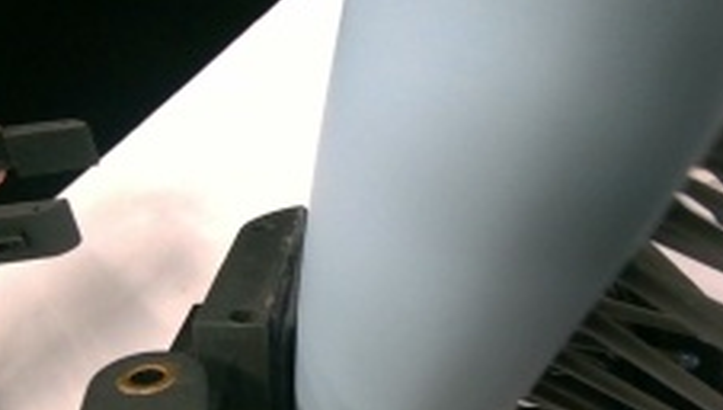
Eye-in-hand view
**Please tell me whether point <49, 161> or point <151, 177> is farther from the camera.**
point <151, 177>

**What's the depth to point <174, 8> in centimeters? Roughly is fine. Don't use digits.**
one hundred nineteen centimetres

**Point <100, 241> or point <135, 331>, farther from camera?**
point <100, 241>

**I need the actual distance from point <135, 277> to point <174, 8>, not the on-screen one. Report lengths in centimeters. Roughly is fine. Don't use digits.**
eighty-nine centimetres

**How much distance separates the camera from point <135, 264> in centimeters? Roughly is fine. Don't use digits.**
forty-one centimetres

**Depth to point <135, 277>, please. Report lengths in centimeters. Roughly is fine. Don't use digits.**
forty centimetres

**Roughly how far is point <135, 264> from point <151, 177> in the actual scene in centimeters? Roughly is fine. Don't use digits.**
nine centimetres

